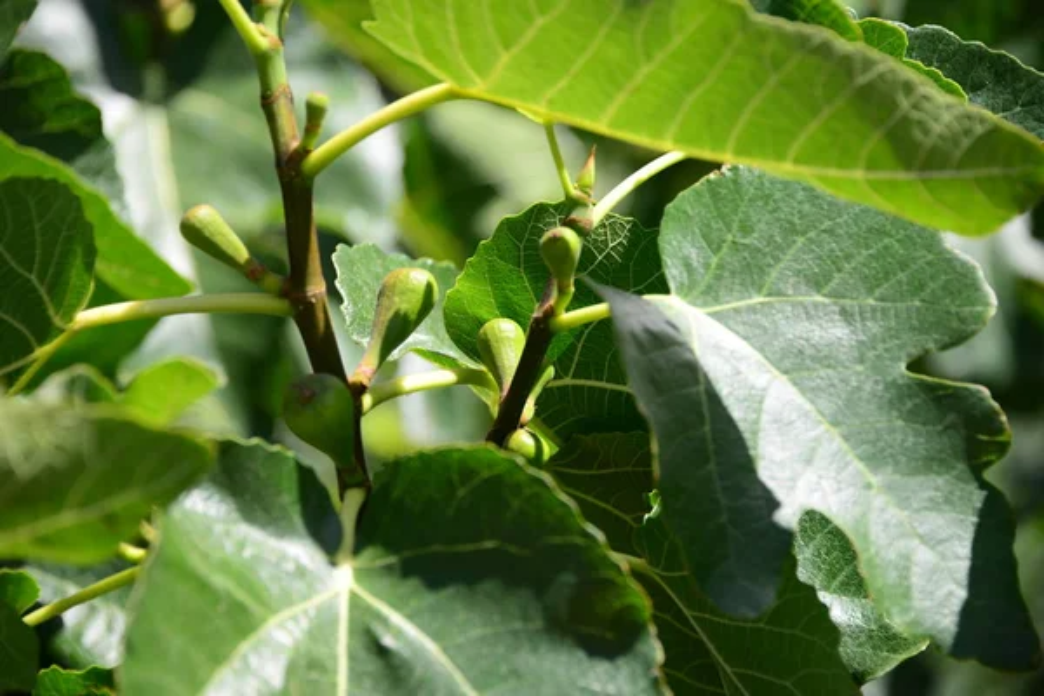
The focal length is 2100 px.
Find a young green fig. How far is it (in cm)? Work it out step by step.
Location: (397, 315)
Edges: (359, 381), (423, 270)
Apparent size = sqrt((423 - 359)^2 + (381 - 270)^2) = 128 px
Real size ≈ 3.0 cm
Distance from the camera = focal length * real size / apparent size = 2100 * 3.0 / 128 = 49.2 cm
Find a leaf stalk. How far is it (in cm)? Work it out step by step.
Location: (82, 595)
Edges: (25, 622), (140, 569)
Apparent size = sqrt((140 - 25)^2 + (622 - 569)^2) = 127 px
Real size ≈ 2.9 cm
Distance from the camera = focal length * real size / apparent size = 2100 * 2.9 / 127 = 48.0 cm
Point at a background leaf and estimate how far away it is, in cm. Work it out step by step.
Location: (834, 385)
Edges: (684, 197), (1015, 667)
Apparent size = sqrt((1015 - 684)^2 + (667 - 197)^2) = 575 px
Real size ≈ 12.7 cm
Distance from the camera = focal length * real size / apparent size = 2100 * 12.7 / 575 = 46.4 cm
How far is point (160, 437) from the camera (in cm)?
40.2
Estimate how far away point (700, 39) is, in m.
0.435
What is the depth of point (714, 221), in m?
0.491
